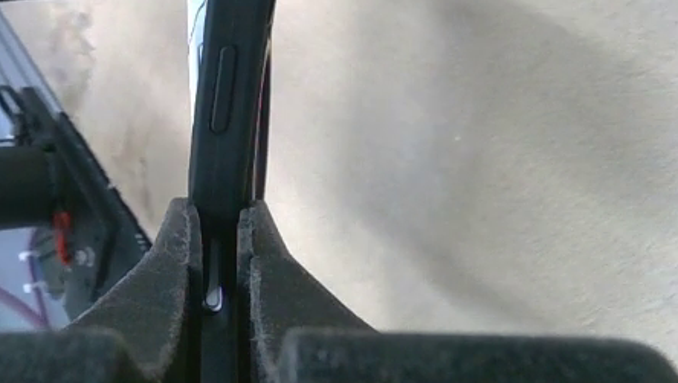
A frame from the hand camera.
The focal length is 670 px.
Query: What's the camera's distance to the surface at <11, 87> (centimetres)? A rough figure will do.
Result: Estimated at 56 centimetres.
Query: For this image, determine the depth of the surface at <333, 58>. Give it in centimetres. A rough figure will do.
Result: I'd say 26 centimetres.
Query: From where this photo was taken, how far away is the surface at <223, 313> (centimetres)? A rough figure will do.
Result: 11 centimetres.
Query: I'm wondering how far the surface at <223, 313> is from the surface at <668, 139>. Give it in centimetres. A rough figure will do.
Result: Best guess: 12 centimetres.
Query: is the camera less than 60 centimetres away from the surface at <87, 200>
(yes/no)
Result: yes
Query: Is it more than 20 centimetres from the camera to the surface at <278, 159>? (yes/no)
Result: yes
